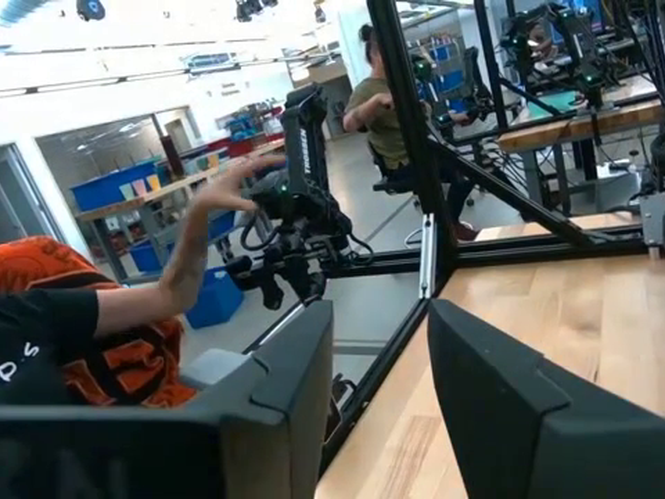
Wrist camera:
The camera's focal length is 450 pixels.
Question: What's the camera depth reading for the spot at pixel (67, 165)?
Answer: Approximately 473 cm.

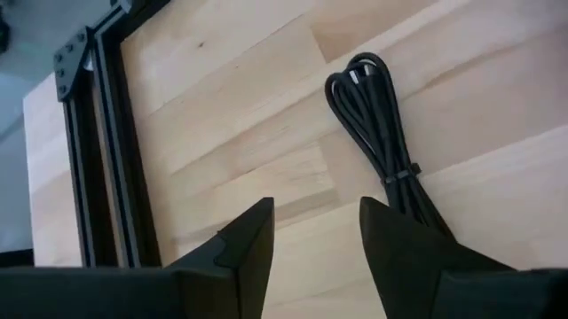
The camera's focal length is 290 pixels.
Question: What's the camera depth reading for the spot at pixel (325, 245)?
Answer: Approximately 20 cm.

